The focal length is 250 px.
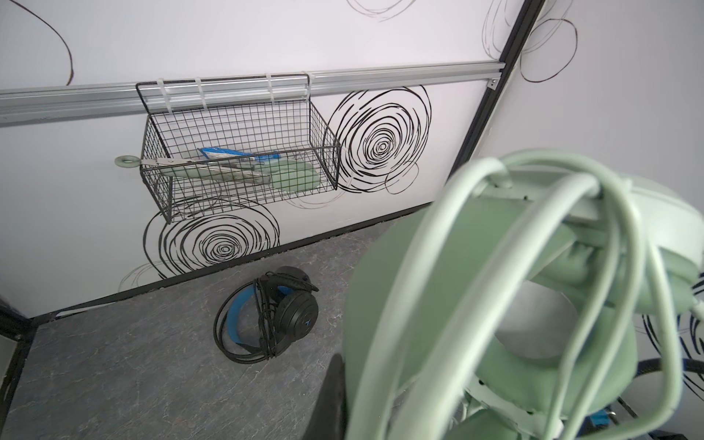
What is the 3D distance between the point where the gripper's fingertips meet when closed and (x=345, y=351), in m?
0.019

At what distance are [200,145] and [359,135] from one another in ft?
1.157

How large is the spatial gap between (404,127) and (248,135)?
0.401 m

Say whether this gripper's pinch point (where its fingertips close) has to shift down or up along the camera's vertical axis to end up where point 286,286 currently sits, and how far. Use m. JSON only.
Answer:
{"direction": "down", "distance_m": 0.079}

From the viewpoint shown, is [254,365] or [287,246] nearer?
[254,365]

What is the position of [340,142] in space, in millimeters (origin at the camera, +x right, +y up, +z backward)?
(-22, 189, -612)

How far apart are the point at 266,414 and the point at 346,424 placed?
1.694 ft

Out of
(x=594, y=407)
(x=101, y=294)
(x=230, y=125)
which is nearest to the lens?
(x=594, y=407)

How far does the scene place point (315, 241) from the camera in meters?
0.768

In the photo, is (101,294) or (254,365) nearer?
(254,365)

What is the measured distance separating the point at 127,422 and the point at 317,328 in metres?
0.366

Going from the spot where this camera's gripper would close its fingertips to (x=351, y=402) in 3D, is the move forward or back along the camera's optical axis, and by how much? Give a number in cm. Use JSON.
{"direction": "back", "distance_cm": 2.6}

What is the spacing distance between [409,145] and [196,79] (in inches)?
20.65

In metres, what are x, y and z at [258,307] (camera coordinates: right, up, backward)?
(-0.199, -0.171, -0.540)

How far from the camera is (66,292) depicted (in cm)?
56.4

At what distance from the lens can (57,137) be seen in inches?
15.26

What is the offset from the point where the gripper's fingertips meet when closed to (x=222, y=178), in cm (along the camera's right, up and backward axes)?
(-17.5, 10.9, -24.7)

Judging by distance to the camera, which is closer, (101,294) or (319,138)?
(319,138)

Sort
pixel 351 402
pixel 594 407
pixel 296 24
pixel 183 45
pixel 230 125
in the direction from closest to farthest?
pixel 351 402 → pixel 594 407 → pixel 183 45 → pixel 296 24 → pixel 230 125

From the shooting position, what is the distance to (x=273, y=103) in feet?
1.466

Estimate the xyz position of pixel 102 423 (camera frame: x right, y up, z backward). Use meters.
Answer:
(-0.441, -0.333, -0.438)

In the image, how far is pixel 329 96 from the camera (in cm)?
52.4

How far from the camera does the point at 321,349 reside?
0.547 m

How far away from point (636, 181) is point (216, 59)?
504mm

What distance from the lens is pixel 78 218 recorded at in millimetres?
482

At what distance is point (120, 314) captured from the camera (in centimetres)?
56.0

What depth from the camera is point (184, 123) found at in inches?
16.41
